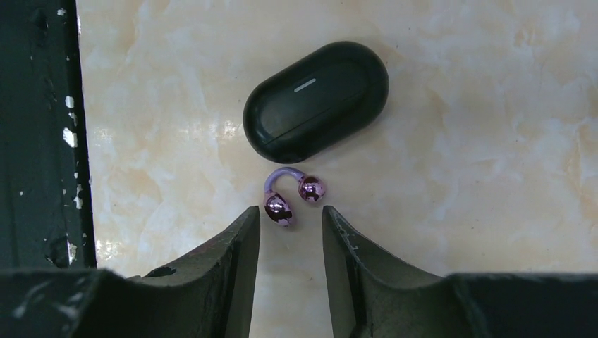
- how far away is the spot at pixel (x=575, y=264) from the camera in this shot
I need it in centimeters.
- 14.6 cm
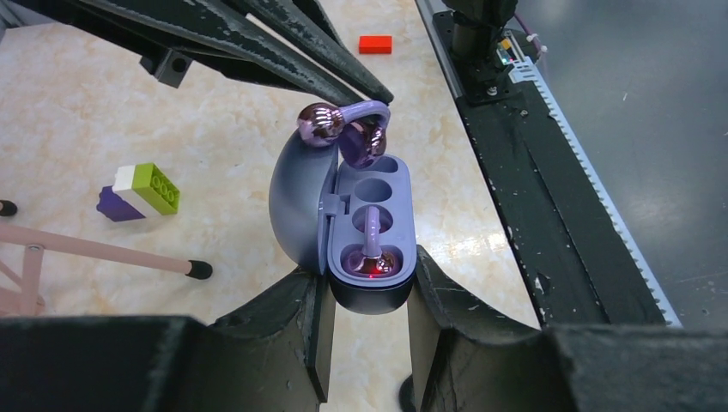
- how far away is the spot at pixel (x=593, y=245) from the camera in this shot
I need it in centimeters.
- 40.2 cm
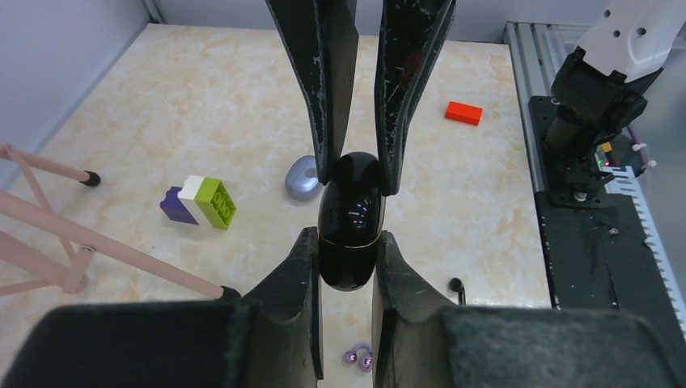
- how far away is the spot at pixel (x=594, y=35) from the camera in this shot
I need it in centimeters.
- 34.8 cm
